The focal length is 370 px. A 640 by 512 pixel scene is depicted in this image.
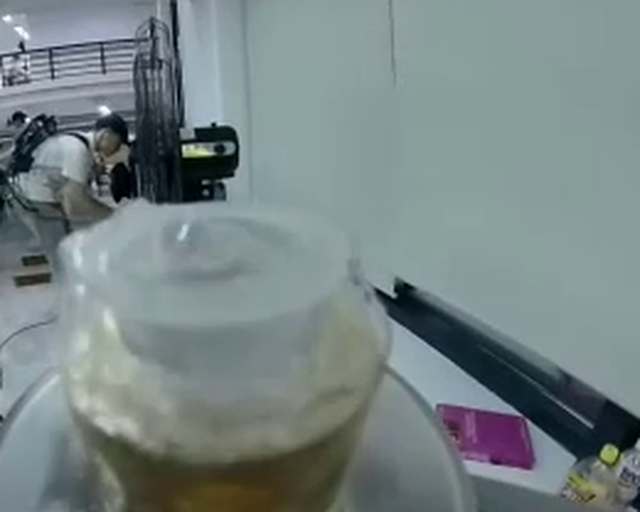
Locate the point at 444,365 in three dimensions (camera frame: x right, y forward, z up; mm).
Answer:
(415, 1223, -349)

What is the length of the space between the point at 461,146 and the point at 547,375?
69.8 centimetres

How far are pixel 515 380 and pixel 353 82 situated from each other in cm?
117.5

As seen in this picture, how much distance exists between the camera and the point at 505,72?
845mm

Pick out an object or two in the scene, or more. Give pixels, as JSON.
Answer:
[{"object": "container", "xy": [222, 370]}]

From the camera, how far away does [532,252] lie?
84.2 centimetres

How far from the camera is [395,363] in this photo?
1.227 meters

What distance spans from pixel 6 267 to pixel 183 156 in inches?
145.63

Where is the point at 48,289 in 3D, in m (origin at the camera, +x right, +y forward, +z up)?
(-2.354, 2.697, -0.270)

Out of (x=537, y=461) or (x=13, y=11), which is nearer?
(x=537, y=461)

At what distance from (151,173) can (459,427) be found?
3.553ft

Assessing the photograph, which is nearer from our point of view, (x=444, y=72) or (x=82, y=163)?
(x=444, y=72)

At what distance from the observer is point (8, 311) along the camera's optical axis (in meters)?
2.229

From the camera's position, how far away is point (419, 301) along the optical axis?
5.004ft

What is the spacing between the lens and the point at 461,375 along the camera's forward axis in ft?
3.843

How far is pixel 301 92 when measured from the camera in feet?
6.199

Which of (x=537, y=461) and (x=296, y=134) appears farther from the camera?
(x=296, y=134)

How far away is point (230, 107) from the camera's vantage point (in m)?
2.762
